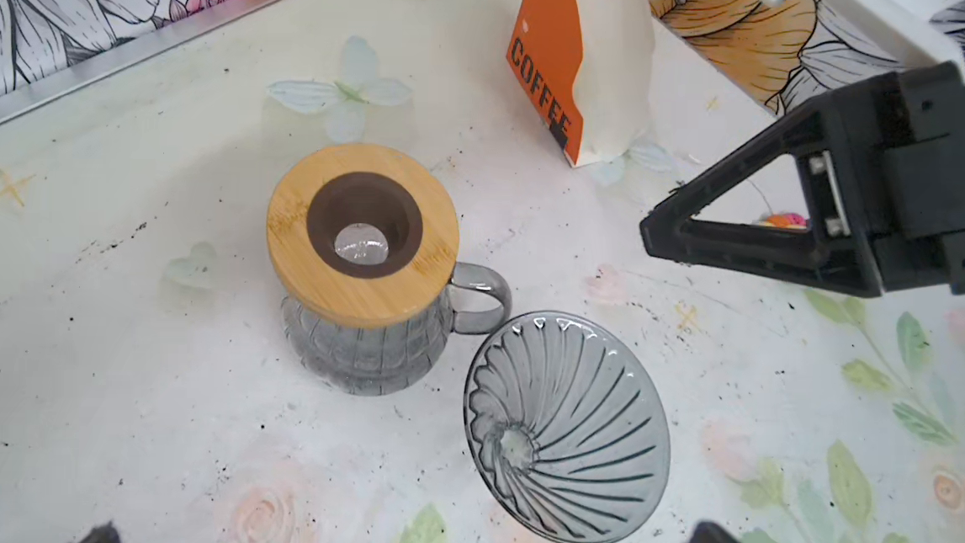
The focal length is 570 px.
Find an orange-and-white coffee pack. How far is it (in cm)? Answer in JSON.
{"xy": [583, 30], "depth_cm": 41.1}
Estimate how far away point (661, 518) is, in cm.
35.8
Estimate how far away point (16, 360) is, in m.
0.34
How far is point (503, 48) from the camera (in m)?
0.54
